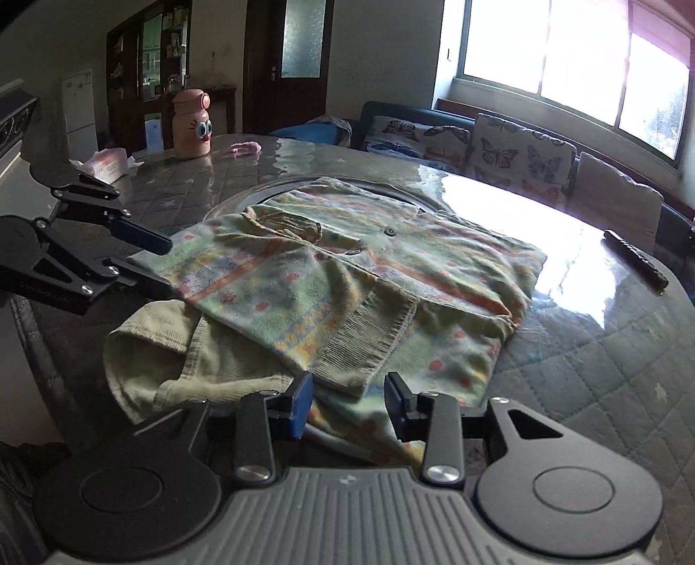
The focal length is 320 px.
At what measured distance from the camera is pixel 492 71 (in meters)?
1.933

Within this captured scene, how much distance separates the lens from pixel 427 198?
1.508 feet

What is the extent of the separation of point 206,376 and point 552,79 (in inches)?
114.71

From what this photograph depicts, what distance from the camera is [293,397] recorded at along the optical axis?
0.332 ft

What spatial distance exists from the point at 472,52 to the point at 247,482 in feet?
9.723

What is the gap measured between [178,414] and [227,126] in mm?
3101

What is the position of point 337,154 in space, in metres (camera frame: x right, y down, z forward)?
(-0.021, -0.306, 0.629)

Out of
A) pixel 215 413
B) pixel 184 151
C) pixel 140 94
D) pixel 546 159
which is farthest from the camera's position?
pixel 140 94

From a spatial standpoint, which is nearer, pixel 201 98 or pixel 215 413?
pixel 215 413

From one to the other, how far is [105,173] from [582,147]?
2578 millimetres

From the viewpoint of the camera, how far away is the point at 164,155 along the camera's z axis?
2.009ft

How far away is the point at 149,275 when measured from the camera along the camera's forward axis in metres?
0.196

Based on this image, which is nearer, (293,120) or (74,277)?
(74,277)

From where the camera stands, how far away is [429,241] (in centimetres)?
34.7

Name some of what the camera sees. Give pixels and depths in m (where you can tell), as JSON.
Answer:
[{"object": "ribbed cuff", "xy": [360, 360], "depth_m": 0.193}, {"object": "dark remote control", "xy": [636, 260]}, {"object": "green patterned button shirt", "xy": [347, 270], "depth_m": 0.254}, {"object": "tissue pack", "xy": [110, 163], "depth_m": 0.450}]

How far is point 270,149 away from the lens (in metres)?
0.639

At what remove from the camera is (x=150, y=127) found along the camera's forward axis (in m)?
3.456

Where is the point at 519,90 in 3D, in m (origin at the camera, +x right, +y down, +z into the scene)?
(1.361, -1.660, 1.881)
